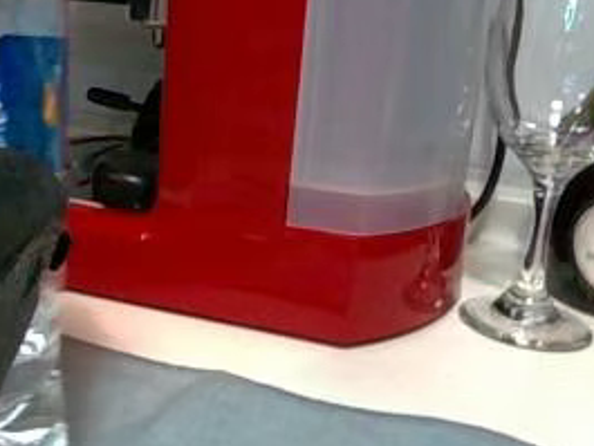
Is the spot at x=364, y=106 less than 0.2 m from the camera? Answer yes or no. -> No
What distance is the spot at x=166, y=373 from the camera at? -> 36.8 cm
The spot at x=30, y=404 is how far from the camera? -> 26.4 cm
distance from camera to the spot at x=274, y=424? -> 33.8 cm
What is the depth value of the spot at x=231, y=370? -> 39.5 cm
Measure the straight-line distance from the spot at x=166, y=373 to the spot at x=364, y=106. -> 14.2 cm
